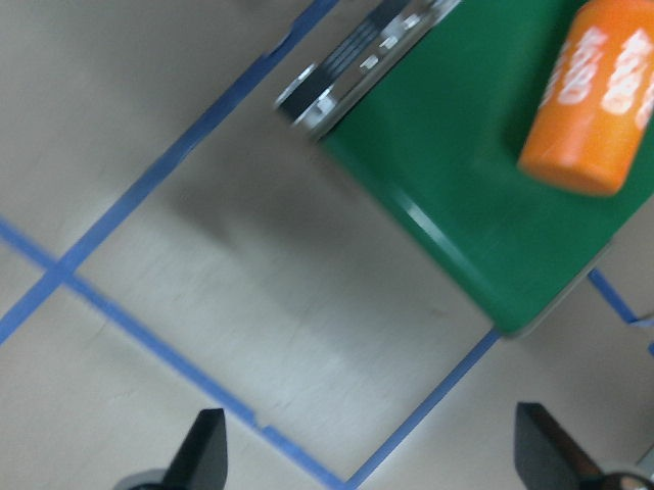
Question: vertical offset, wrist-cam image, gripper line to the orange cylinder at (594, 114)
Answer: 11.1 centimetres up.

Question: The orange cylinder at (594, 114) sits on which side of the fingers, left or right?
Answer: Right.

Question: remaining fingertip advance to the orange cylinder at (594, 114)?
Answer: 6.8 centimetres.

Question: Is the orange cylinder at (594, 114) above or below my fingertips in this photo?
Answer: Above.

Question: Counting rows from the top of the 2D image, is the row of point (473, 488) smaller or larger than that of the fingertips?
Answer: Larger.

